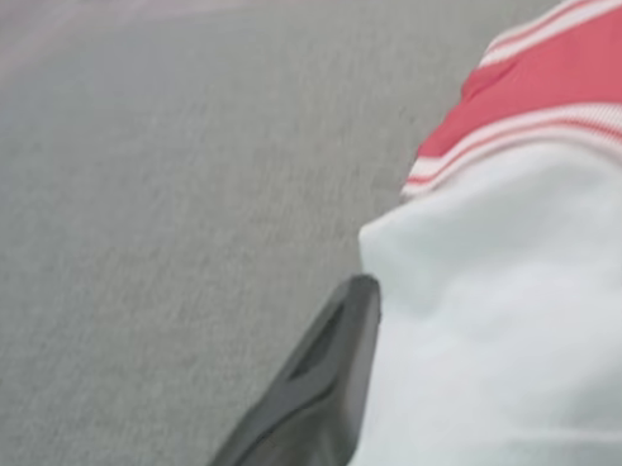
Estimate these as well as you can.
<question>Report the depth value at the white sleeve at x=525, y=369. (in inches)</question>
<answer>5.1 in</answer>
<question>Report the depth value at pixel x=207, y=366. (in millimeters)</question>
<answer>179 mm</answer>
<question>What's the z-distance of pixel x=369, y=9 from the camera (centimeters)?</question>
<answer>34.3 cm</answer>
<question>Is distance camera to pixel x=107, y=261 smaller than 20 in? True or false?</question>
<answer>true</answer>
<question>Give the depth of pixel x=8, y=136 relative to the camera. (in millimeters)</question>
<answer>329 mm</answer>
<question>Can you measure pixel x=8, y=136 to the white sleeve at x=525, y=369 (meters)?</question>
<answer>0.277 m</answer>
